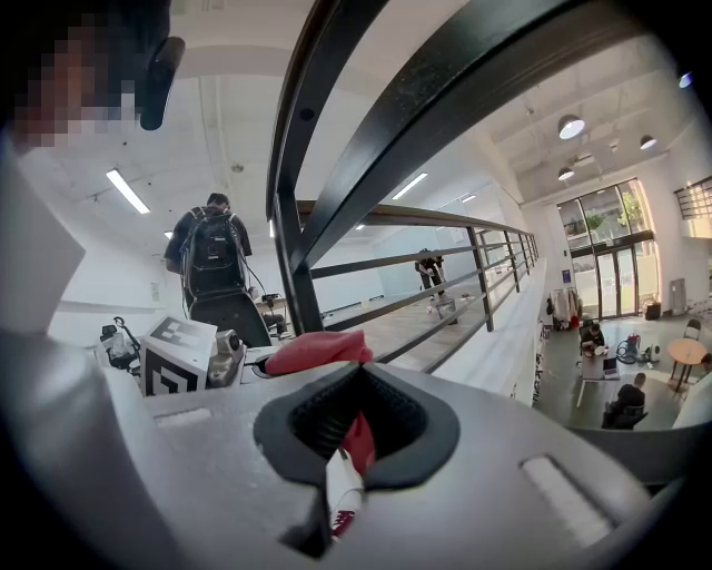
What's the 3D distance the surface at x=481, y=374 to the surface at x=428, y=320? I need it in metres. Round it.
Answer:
1.56
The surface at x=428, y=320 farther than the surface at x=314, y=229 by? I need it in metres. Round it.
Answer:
2.05
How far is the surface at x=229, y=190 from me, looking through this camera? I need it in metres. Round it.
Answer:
2.36
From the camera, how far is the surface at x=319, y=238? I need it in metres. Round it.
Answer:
0.17
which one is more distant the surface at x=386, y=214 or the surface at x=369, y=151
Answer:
surface at x=386, y=214
